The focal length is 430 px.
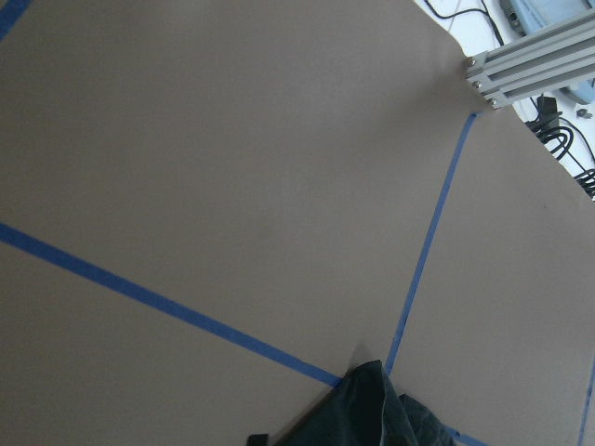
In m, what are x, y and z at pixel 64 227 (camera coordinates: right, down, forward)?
(-0.151, 0.001, 0.280)

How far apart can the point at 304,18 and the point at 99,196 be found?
0.789 ft

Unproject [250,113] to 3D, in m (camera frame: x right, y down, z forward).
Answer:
(-0.039, -0.092, 0.356)

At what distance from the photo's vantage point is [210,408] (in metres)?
0.323

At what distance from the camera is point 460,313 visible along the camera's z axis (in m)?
0.479

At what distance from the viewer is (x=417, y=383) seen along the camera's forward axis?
439 millimetres

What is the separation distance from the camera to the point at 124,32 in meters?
0.307

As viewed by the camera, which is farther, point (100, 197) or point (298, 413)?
point (298, 413)

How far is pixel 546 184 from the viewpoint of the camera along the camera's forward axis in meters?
0.589

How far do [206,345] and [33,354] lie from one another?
0.367ft

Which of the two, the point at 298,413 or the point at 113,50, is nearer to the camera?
the point at 113,50

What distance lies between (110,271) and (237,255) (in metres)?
0.094

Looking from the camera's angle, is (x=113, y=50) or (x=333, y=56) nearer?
(x=113, y=50)

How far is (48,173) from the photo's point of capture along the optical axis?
277 millimetres

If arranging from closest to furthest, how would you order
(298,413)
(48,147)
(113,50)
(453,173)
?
(48,147), (113,50), (298,413), (453,173)

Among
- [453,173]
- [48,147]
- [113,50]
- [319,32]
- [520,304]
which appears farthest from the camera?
[520,304]

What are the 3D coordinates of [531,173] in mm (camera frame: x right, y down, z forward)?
(309, -69, 571)

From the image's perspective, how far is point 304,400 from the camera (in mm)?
367

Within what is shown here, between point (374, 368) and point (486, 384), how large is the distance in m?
0.184

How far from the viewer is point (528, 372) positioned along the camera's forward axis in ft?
1.753

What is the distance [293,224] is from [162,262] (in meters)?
0.114

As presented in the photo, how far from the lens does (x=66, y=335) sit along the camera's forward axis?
27.7 centimetres

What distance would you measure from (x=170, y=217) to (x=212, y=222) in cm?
3.2
